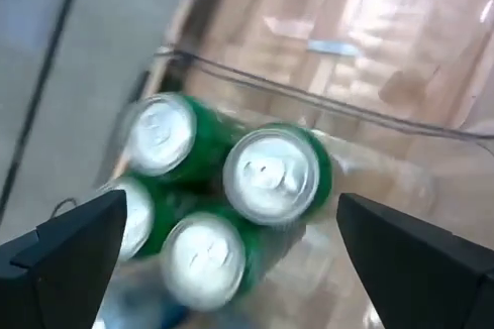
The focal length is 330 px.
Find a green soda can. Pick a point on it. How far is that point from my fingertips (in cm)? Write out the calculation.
Where the fingertips would meet: at (234, 208), depth: about 11.0 cm
Green soda can: at (184, 136), depth: about 21.1 cm
Forward = object depth - fingertip depth = 21.1 - 11.0 = 10.1 cm
Right of the fingertips: about -2.3 cm
Down from the fingertips: about -2.9 cm
Total distance = sqrt(forward^2 + right^2 + down^2) = sqrt(10.1^2 + (-2.3)^2 + (-2.9)^2) = 10.8 cm
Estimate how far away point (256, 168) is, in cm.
19.0
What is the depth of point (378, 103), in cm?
27.8
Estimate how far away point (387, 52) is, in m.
0.278
